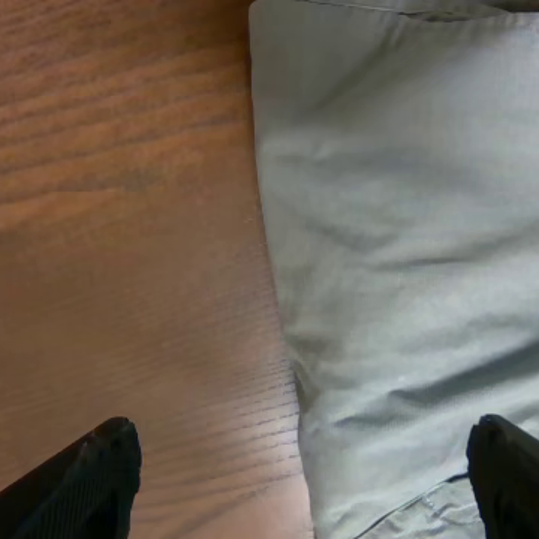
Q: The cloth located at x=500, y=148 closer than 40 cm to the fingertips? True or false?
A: True
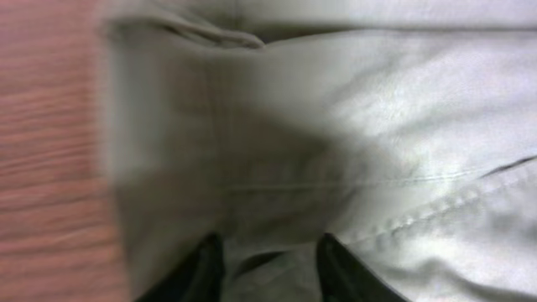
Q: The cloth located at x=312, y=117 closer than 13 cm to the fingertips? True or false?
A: True
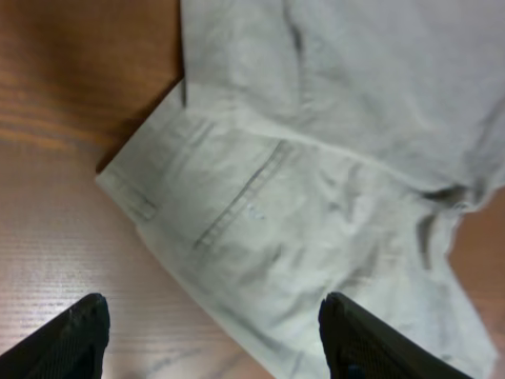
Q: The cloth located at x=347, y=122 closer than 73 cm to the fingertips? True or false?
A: True
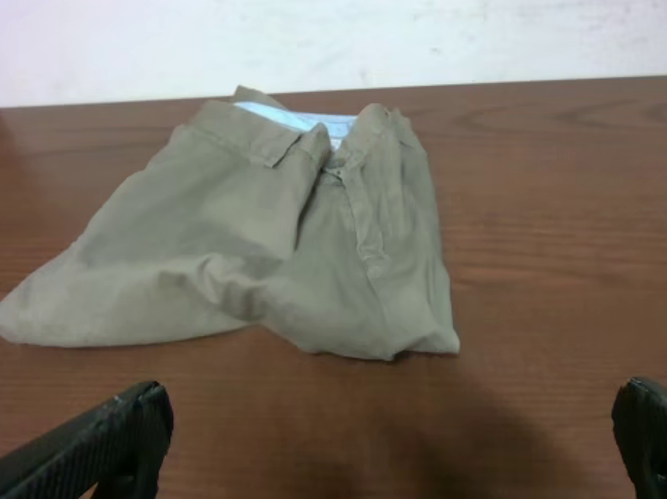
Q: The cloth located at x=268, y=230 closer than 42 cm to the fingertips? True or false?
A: True
